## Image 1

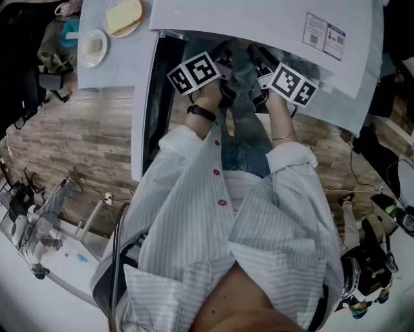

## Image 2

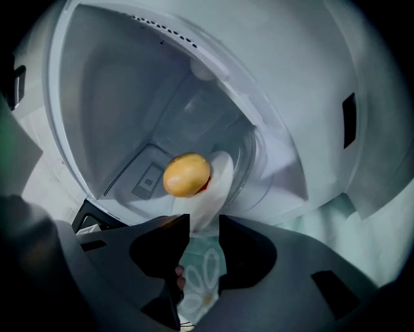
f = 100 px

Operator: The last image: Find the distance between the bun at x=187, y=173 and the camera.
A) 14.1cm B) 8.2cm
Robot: A) 14.1cm
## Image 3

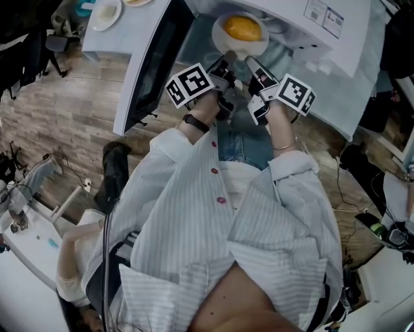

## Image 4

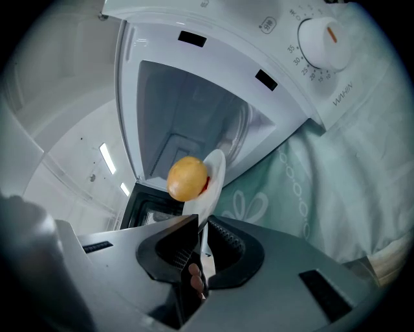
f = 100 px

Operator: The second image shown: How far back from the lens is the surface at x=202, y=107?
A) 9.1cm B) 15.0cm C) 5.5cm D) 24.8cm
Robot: D) 24.8cm
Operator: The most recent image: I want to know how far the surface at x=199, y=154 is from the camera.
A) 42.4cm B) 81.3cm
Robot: A) 42.4cm
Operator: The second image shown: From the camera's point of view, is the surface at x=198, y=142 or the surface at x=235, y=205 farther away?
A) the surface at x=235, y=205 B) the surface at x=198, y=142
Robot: B) the surface at x=198, y=142
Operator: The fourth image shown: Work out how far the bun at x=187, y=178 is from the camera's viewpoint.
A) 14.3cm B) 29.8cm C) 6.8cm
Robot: A) 14.3cm
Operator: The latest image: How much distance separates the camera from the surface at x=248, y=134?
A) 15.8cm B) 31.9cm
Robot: A) 15.8cm
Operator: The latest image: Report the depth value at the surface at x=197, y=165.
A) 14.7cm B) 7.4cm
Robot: A) 14.7cm
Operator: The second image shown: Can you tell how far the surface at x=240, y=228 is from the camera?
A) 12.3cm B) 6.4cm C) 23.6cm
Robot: B) 6.4cm
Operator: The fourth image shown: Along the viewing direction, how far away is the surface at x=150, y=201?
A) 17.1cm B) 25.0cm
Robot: B) 25.0cm
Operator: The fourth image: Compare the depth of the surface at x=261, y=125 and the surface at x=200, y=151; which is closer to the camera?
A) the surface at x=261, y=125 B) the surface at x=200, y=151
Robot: A) the surface at x=261, y=125
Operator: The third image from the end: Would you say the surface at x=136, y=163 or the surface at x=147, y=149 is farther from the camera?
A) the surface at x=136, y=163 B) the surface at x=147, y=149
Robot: B) the surface at x=147, y=149
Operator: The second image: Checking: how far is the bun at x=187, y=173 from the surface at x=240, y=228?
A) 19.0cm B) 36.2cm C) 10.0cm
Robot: C) 10.0cm
